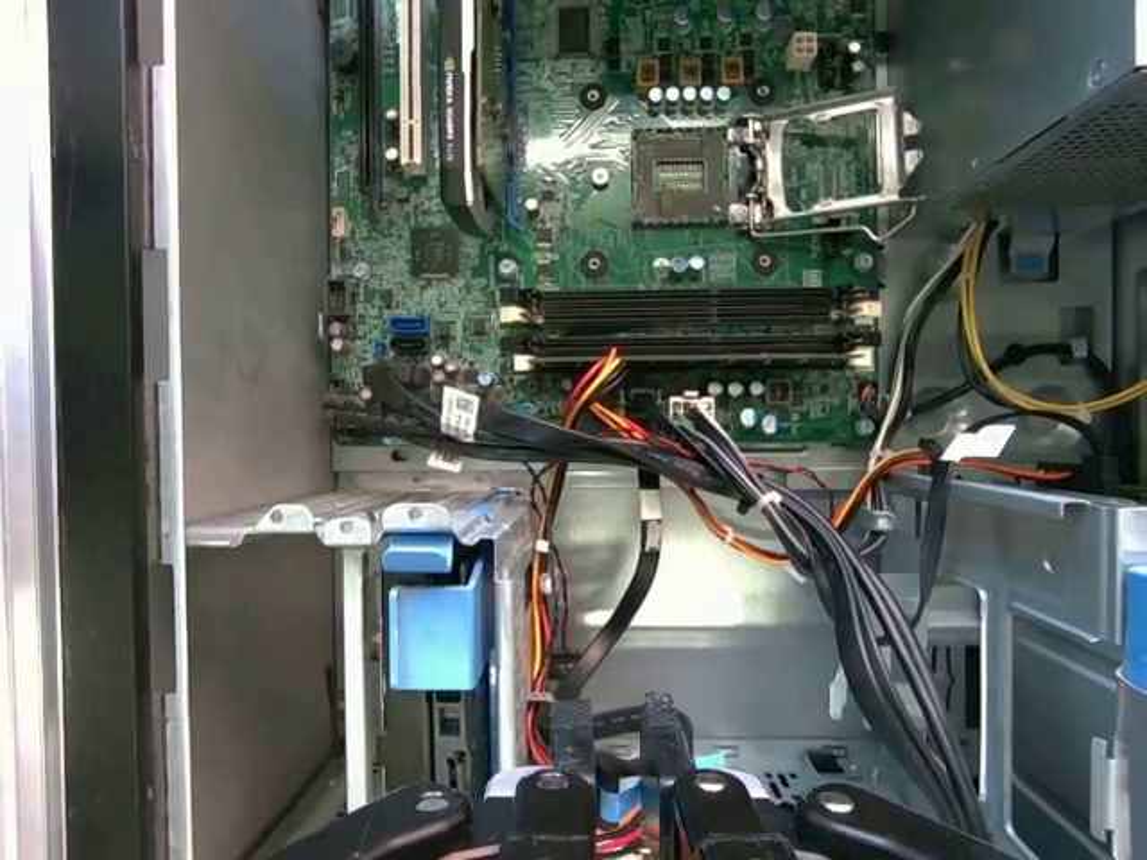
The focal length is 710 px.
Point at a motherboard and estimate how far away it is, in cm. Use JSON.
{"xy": [570, 180], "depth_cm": 31.5}
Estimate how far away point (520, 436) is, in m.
0.246
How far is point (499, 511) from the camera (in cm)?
23.7
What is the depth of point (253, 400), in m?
0.252
